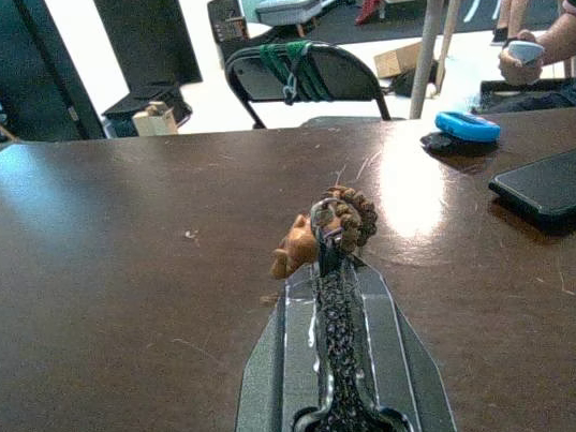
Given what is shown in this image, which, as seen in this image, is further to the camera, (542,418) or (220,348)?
(220,348)

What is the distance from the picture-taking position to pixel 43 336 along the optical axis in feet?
1.234

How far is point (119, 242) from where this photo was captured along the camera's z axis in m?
0.481

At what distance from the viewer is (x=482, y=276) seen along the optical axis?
1.079 ft

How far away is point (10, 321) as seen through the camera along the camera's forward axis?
40.5 centimetres

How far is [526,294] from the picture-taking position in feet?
1.007

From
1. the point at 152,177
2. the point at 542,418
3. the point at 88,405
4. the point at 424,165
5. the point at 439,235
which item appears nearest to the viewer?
the point at 542,418

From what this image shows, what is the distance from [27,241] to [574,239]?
0.568 meters

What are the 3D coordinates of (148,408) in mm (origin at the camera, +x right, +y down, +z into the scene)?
(-93, 129, 292)

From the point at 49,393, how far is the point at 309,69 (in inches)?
32.67

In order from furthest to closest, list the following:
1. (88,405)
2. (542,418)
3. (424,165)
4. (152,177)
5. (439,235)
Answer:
(152,177)
(424,165)
(439,235)
(88,405)
(542,418)

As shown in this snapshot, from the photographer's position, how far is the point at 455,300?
1.035 ft

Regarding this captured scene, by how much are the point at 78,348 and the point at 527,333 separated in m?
0.330

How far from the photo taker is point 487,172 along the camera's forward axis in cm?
44.3

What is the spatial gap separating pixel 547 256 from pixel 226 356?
248 mm

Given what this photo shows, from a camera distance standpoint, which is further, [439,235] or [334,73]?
[334,73]

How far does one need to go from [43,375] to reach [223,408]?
0.159 meters

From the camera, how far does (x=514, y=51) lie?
2.990 feet

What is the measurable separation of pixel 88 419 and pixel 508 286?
0.305m

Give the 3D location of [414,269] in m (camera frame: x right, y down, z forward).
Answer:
(0.100, 0.043, 0.351)

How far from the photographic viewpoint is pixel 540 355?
0.266 meters

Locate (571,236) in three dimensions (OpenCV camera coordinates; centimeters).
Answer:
(21.9, 1.6, 34.5)

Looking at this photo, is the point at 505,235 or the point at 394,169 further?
the point at 394,169
